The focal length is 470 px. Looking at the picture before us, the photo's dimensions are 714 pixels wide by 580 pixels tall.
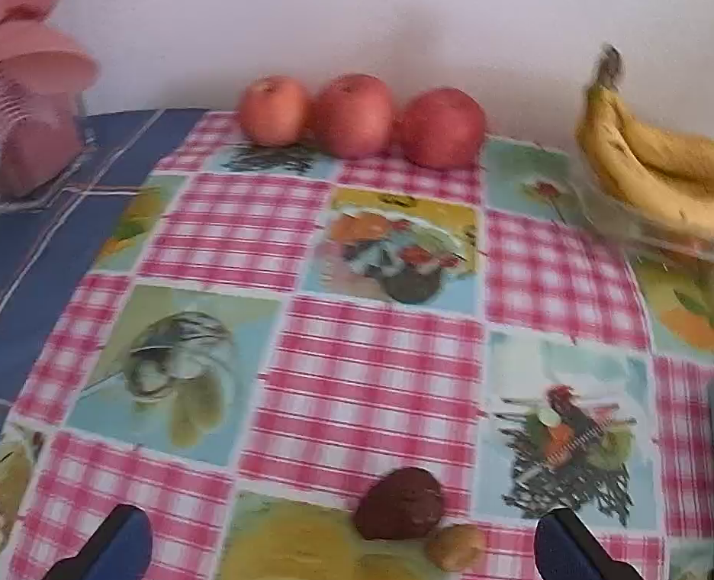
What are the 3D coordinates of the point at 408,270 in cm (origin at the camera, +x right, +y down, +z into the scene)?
(3.4, -1.3, 31.2)

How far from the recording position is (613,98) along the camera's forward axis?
30.3cm

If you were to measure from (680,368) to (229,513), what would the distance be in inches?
11.77

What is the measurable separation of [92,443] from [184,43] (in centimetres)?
42.0

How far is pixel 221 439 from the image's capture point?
0.236 meters

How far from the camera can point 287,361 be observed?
0.269m

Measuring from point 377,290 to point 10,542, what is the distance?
27.9cm

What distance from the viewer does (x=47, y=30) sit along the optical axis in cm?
26.7

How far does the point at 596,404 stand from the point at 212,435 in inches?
8.91

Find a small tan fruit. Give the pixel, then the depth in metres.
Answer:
(454, 546), 0.183 metres

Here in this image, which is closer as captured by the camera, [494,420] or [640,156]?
[494,420]

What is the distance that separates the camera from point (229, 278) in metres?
0.309

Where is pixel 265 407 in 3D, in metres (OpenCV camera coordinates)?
(-0.050, 0.064, 0.249)

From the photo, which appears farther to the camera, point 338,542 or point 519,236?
point 519,236

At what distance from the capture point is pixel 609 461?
22.8 cm

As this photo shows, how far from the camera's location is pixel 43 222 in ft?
1.208

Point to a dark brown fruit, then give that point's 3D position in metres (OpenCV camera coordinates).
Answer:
[397,502], at (0.019, 0.093, 0.191)

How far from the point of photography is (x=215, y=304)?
29.6 cm

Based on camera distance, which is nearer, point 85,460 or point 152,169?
point 85,460
